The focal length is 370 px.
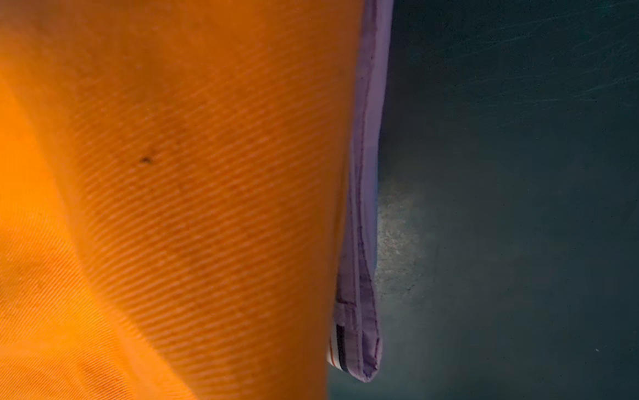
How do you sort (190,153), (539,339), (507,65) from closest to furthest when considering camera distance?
(190,153) < (507,65) < (539,339)

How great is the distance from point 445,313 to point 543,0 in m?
0.22

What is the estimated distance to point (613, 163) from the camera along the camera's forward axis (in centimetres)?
27.5

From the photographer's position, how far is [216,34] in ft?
0.20

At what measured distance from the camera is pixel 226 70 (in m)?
0.06

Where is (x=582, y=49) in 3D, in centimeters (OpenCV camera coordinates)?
(15.6, -8.4, 25.8)

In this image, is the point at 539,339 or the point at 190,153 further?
the point at 539,339

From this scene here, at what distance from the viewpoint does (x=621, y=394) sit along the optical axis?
324 mm

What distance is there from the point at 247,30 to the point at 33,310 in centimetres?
11.7

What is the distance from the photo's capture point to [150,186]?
0.06 m

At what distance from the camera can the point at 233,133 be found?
0.06 meters

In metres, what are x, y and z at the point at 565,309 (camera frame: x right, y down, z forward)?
(0.185, 0.080, 0.310)

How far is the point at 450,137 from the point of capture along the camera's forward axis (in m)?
0.28

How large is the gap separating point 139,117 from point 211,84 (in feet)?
0.04

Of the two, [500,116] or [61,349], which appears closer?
[61,349]

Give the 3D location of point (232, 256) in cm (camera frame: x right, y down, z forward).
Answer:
(-1.5, 0.9, 6.2)

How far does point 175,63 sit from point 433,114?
0.24 m

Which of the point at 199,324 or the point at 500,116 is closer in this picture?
the point at 199,324

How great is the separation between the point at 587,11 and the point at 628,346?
0.23 meters

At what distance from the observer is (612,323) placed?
308mm

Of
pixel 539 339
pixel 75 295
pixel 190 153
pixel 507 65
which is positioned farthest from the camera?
pixel 539 339

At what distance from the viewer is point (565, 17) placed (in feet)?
0.83

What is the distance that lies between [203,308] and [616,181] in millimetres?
304
